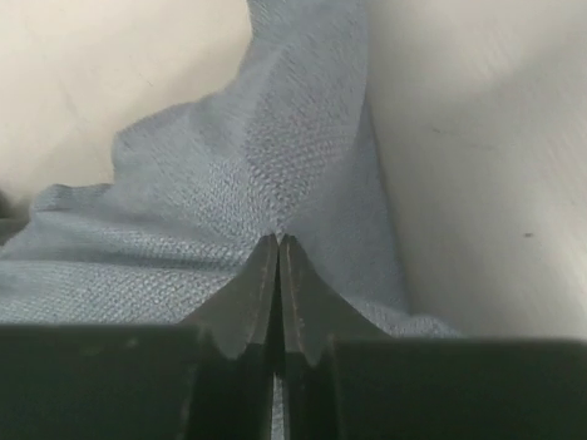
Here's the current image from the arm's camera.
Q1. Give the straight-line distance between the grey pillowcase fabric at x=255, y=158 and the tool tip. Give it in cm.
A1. 4cm

